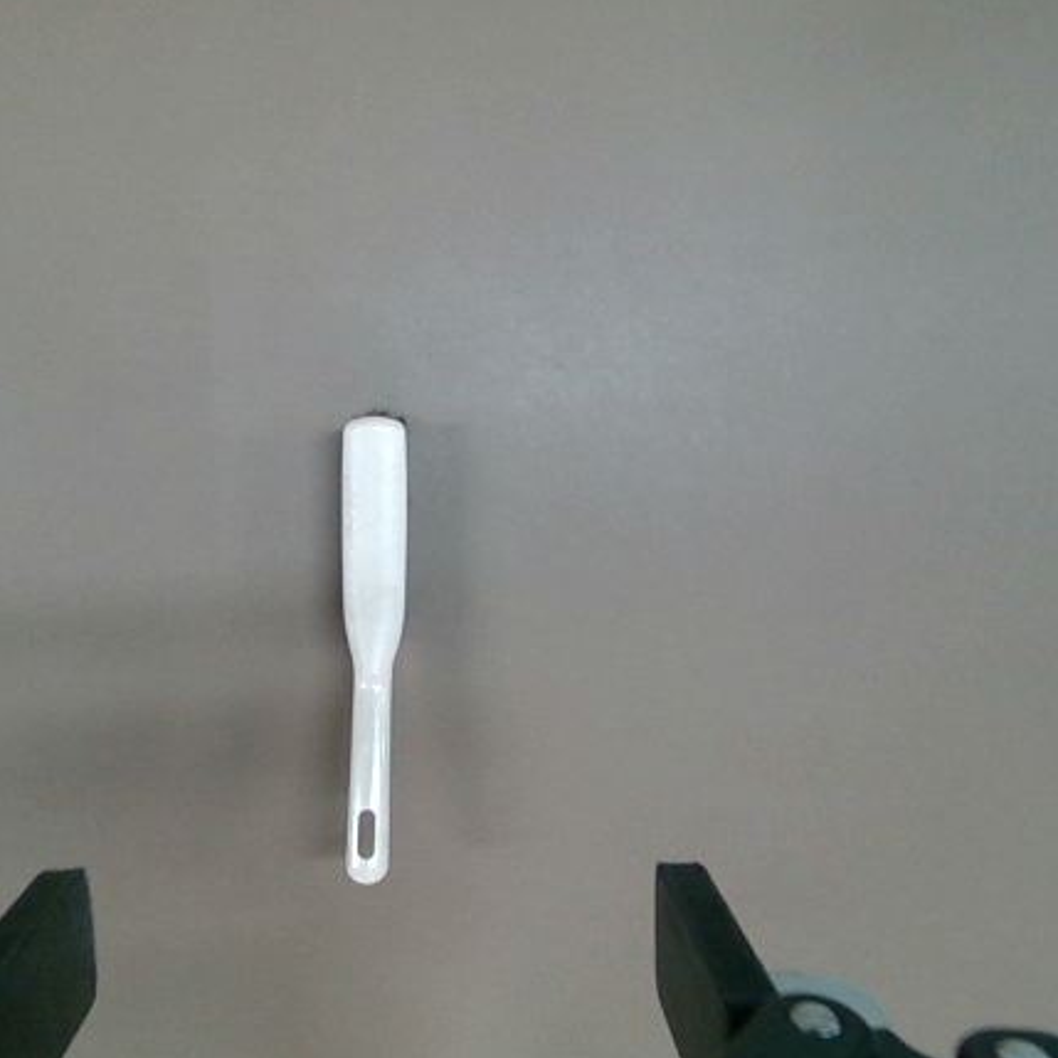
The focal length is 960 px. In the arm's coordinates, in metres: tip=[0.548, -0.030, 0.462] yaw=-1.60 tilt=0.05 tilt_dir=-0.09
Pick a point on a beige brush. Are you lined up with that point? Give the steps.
Beige brush: at (373, 605)
Spot straight below the gripper: (413, 577)
Error right in the image ≈ -0.024 m
Error up in the image ≈ -0.012 m
Image right, in the arm's axes = (cos(yaw), sin(yaw)) = (cos(-1.60), sin(-1.60)) = (-0.029, -1.000)
Image up, in the arm's axes = (-sin(yaw), cos(yaw)) = (1.000, -0.029)
Move = error right * image right + error up * image up = -0.024 * (-0.029, -1.000) + (-0.012) * (1.000, -0.029) = (-0.011, 0.024) m
New position = tip + move = (0.548, -0.030) + (-0.011, 0.024) = (0.537, -0.006) m
Distance to move = sqrt((-0.011)^2 + 0.024^2) = 0.026 m
Lined up (within 0.02 m)? 0.026 >= 0.02, so no
